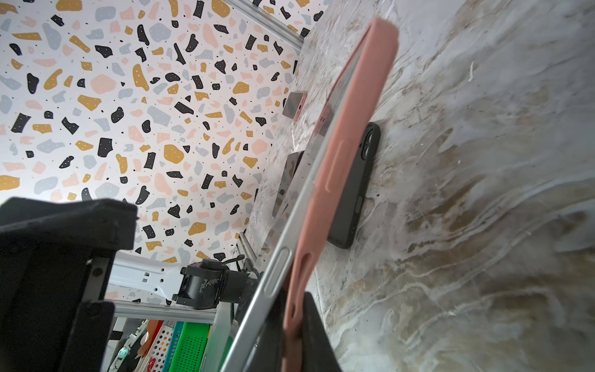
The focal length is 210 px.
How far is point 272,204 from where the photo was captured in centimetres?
55.4

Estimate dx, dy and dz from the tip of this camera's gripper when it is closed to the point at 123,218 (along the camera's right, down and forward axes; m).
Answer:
(-0.087, -0.034, 0.014)

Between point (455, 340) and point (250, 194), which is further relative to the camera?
point (250, 194)

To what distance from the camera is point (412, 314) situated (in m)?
0.162

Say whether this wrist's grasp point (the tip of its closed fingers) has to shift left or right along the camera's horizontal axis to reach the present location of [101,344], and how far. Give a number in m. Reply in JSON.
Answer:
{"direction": "left", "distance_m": 0.120}

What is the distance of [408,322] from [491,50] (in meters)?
0.213

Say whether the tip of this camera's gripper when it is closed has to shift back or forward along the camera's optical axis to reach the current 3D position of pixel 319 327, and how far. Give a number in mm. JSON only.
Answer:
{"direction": "back", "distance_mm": 23}

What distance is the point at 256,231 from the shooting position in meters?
0.605

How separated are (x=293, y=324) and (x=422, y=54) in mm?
280

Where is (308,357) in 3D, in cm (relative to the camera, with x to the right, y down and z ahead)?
(0.5, 4.8, 6.1)

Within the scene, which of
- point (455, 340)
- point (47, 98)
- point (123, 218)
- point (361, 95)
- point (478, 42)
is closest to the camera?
point (361, 95)

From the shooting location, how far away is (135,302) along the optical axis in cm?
68.1

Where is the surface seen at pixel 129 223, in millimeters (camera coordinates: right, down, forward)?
(-89, 20, 114)

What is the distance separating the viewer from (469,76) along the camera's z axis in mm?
178

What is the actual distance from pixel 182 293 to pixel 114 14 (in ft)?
2.606

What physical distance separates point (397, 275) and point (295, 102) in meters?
0.519

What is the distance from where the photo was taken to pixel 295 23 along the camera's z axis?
75.7cm

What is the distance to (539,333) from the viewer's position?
0.106 metres

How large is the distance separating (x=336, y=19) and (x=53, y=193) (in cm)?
91.6

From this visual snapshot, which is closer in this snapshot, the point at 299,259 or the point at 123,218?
the point at 299,259

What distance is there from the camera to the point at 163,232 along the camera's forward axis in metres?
0.713

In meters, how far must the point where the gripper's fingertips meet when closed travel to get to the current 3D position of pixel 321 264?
0.202

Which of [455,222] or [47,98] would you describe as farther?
[47,98]

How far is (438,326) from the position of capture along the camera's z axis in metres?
0.145

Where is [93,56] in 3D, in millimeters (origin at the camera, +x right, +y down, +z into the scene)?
(-600, -359, 628)

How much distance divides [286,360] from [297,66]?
0.821 metres

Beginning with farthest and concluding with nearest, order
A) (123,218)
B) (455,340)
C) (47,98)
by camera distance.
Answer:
1. (47,98)
2. (455,340)
3. (123,218)
